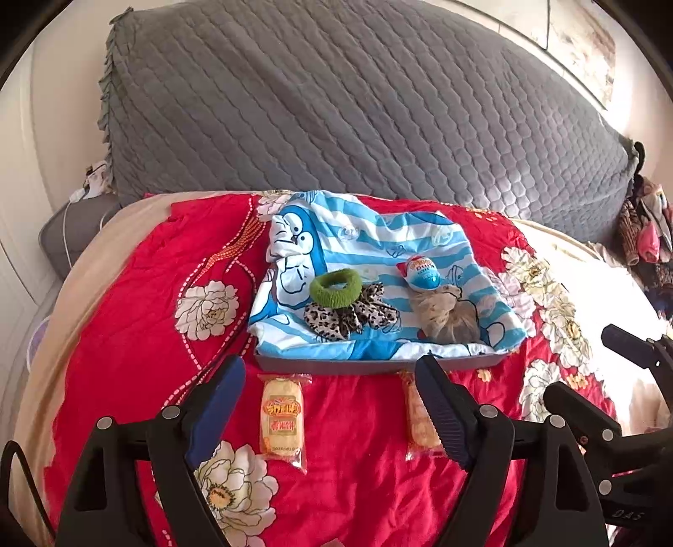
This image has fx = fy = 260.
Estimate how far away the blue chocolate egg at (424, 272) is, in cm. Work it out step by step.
Real span ≈ 4.6 cm
Edge pixels: (408, 284), (436, 265)
Span in the image = √((436 − 408)² + (284 − 265)²) = 34 px
Distance from the camera = focal length × real span ÷ span in the image = 260 × 4.6 ÷ 34 = 35.2 cm
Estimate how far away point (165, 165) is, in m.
0.506
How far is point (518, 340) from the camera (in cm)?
24.3
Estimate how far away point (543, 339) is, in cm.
29.9
